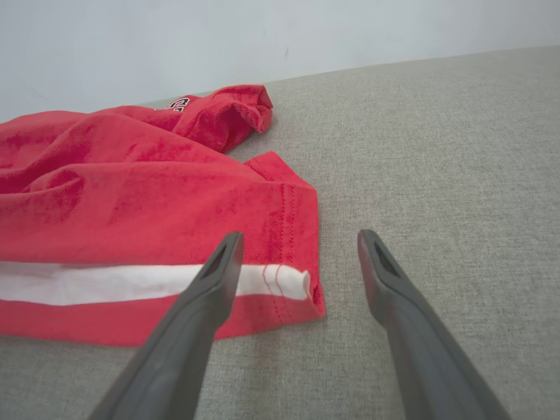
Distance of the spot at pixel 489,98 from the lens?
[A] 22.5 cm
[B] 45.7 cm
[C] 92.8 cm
A
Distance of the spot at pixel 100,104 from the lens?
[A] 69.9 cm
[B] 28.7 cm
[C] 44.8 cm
A
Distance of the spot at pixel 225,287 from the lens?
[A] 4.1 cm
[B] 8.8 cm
B
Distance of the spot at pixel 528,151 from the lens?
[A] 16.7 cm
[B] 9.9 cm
A
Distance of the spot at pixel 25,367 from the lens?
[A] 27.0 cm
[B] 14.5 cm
B
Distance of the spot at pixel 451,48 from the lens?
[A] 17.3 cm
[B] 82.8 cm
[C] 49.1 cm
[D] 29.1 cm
C
